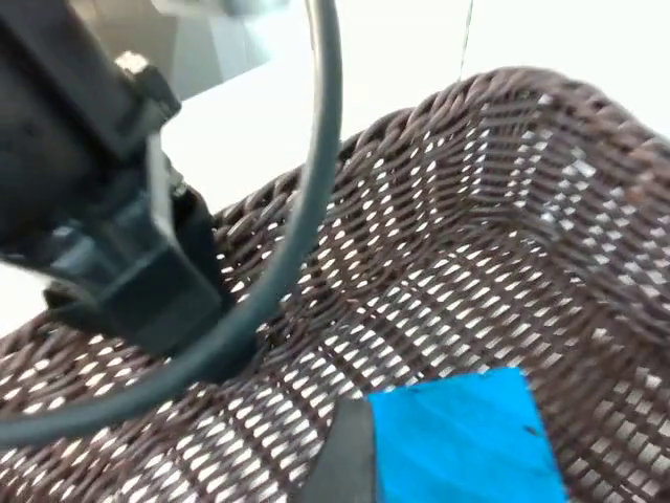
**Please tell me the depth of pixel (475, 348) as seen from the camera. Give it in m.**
0.280 m.

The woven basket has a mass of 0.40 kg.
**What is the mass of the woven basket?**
0.40 kg

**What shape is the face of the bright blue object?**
Roughly square or rectangular

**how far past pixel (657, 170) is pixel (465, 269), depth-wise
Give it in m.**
0.062 m.

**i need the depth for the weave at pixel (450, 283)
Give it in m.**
0.301 m.

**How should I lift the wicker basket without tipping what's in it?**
Hold opposite sides and keep it level

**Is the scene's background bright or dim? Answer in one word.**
Bright

